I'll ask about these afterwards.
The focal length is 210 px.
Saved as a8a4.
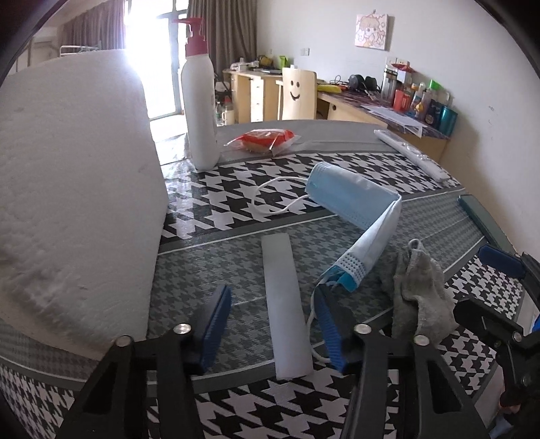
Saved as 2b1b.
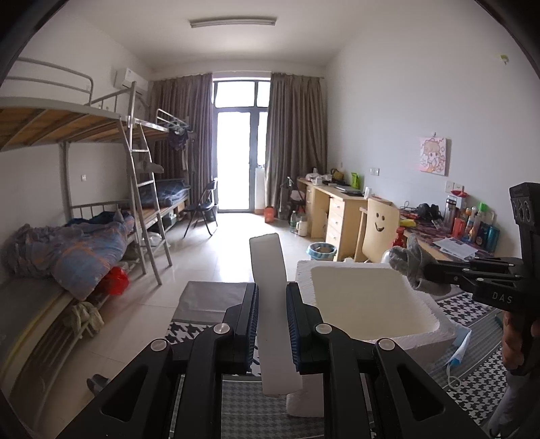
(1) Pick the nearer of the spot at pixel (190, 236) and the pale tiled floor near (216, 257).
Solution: pale tiled floor near (216, 257)
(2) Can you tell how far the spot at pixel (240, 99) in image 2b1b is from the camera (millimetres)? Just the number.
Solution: 3308
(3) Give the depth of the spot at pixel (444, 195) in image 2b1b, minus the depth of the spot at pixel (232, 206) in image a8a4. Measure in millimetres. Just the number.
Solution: 951
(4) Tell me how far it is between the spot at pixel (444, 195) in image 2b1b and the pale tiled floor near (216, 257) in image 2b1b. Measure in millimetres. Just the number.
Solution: 2299
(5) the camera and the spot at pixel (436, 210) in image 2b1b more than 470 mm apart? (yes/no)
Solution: yes
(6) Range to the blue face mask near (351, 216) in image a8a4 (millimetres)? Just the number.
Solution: 185
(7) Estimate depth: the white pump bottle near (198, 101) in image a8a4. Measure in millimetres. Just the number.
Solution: 180
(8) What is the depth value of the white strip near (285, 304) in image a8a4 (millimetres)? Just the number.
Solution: 130
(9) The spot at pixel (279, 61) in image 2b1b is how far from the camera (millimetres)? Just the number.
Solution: 2912
